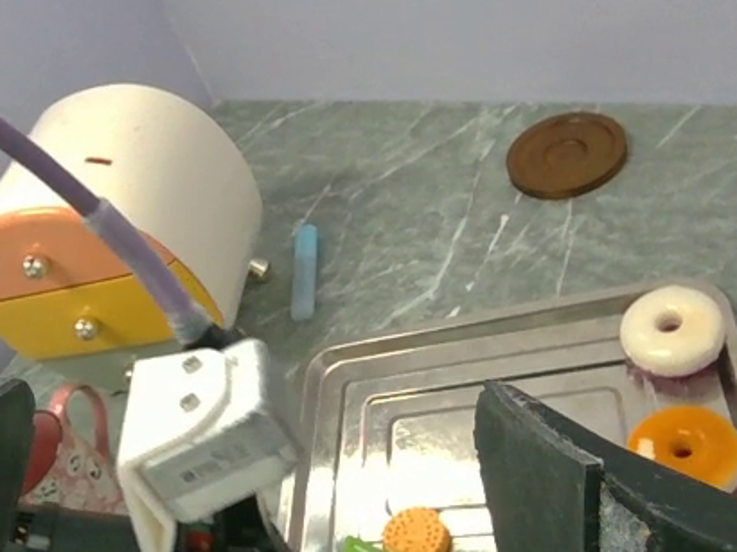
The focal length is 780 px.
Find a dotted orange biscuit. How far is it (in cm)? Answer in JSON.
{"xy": [417, 540], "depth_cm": 55.4}
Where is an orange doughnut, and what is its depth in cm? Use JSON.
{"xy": [683, 437], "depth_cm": 49.8}
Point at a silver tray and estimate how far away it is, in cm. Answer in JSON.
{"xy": [392, 387], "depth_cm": 66.5}
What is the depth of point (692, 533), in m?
0.074
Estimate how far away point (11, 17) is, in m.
0.888
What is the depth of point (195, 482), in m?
0.211
